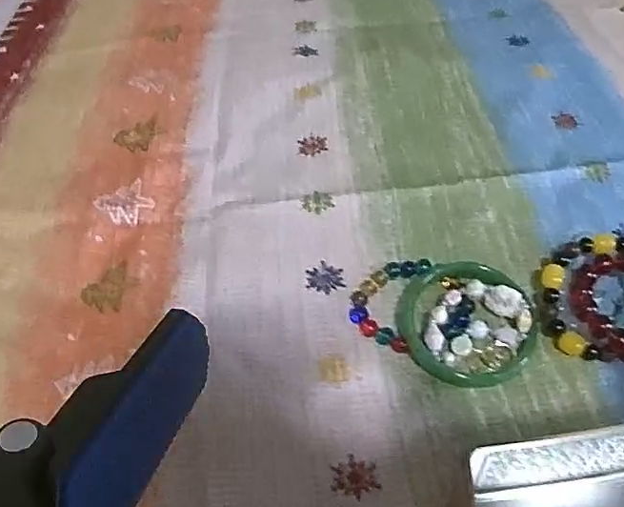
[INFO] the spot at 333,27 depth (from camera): 50.7 cm
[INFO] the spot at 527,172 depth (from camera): 37.3 cm
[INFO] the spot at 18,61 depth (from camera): 51.9 cm
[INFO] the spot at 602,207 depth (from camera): 34.6 cm
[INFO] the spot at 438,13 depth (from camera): 51.4 cm
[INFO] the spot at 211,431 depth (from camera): 27.5 cm
